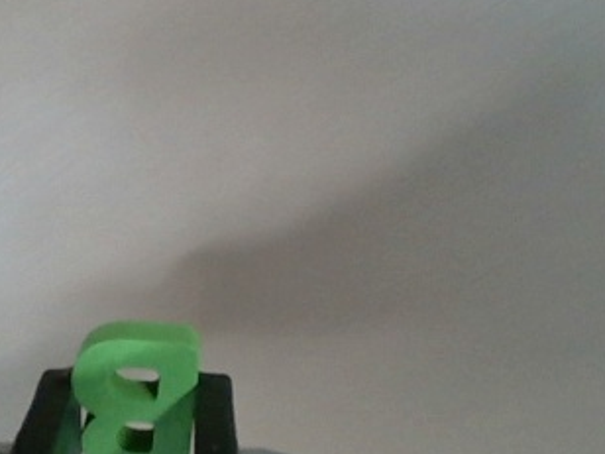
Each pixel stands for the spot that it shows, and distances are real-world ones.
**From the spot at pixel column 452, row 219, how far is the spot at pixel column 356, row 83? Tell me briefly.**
I'd say 0.046 meters.

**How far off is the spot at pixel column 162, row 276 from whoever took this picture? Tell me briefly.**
Depth: 0.212 meters.

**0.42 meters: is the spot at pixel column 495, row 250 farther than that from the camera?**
No

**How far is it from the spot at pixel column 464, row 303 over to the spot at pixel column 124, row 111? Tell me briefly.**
Straight line: 0.109 meters.

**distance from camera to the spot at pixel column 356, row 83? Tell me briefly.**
Looks like 0.211 meters.

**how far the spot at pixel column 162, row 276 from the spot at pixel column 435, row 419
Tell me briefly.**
0.087 meters or so.

